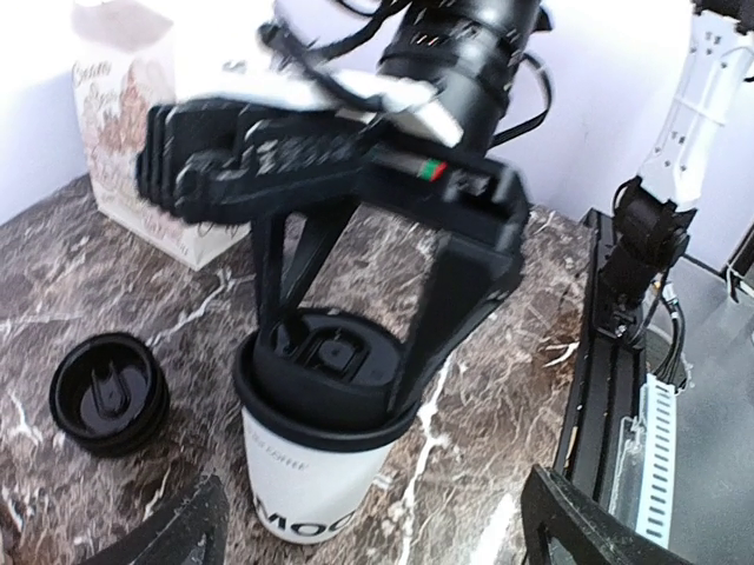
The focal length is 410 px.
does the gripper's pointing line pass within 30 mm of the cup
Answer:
no
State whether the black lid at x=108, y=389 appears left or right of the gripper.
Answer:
left
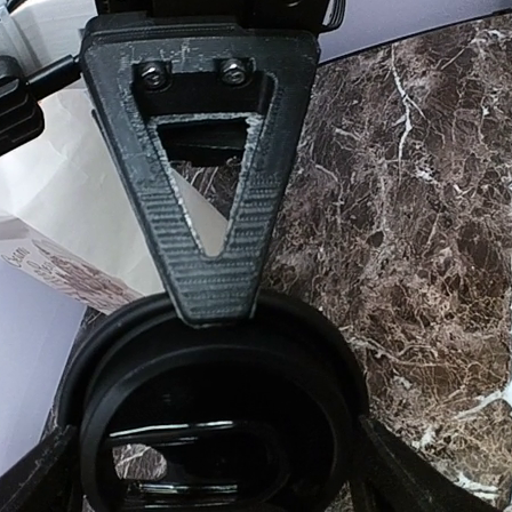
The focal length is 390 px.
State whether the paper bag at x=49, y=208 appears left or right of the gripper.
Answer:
left
